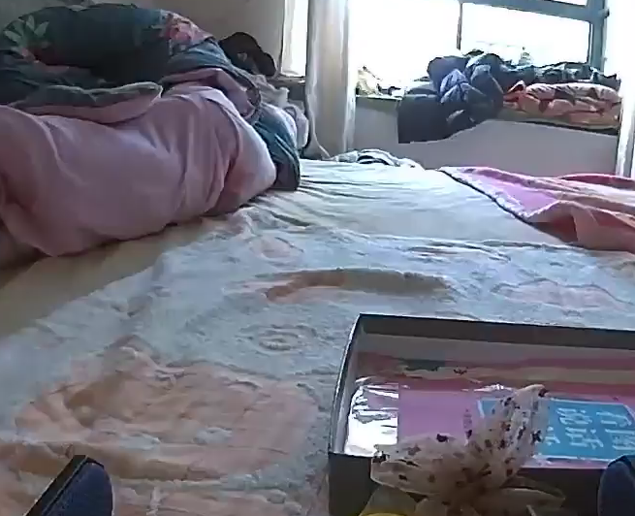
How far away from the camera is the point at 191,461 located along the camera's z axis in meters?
0.344

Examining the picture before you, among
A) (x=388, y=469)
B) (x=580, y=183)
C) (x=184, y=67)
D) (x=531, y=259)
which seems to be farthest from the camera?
(x=580, y=183)

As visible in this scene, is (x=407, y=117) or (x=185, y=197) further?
(x=407, y=117)

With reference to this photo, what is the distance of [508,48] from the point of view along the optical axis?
327.9 cm

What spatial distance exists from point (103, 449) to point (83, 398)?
0.300 feet

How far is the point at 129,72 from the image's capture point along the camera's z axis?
131.6cm

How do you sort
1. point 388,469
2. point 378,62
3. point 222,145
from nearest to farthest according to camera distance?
point 388,469 → point 222,145 → point 378,62

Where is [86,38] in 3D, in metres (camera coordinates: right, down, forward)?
(-0.526, -0.504, 1.228)

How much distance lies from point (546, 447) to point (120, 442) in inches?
10.95

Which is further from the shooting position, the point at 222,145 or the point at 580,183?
the point at 580,183

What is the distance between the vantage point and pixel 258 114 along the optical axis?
1357mm

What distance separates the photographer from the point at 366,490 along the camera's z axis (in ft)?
0.958

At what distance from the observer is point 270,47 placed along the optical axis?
2881 millimetres

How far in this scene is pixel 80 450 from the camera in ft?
1.100

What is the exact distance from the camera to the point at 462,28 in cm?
336.4

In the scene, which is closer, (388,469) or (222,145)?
(388,469)

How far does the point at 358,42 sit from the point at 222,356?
2.653m

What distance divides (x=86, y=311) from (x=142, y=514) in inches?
13.51

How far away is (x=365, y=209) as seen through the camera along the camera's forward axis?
46.39 inches

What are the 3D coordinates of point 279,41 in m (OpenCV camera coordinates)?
(-0.197, -1.090, 2.871)

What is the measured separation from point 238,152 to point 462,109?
2100mm

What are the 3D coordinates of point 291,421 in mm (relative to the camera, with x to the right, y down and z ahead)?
(-19, 113, 406)

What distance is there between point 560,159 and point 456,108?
60.8cm
